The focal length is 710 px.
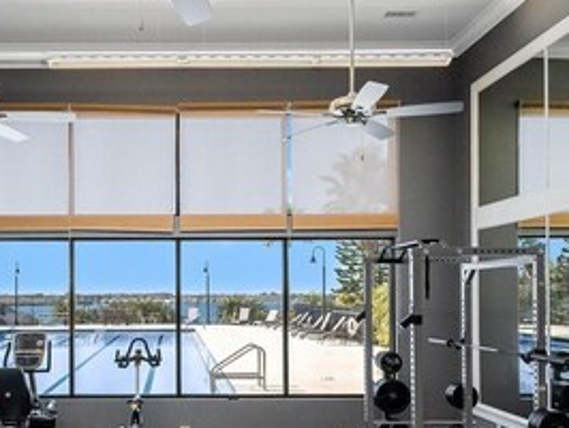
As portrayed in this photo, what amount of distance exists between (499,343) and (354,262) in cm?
166

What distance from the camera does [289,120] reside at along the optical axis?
725 centimetres

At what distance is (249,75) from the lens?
7.48 metres

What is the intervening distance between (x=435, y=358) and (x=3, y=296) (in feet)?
14.7

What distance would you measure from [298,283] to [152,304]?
1517mm

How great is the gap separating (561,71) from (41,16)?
14.1 ft

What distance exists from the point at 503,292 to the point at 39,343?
162 inches

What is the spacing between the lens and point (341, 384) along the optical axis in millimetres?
7384

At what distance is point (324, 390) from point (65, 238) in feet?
10.0

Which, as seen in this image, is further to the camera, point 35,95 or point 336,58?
point 35,95

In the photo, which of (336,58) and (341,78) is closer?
(336,58)

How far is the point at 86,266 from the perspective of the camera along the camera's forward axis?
7.09 m

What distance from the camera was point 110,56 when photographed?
558 centimetres

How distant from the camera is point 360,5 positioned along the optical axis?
21.7 ft

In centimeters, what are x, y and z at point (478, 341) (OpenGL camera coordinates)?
(176, -120, -689)

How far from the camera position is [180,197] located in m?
7.20

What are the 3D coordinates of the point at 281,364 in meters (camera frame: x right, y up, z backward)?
(-0.05, -1.55, -7.27)

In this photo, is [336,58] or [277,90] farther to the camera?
[277,90]

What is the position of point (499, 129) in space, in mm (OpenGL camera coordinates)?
(1850, 715, -6800)

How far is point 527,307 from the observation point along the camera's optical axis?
6.12m

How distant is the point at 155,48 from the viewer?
715 centimetres
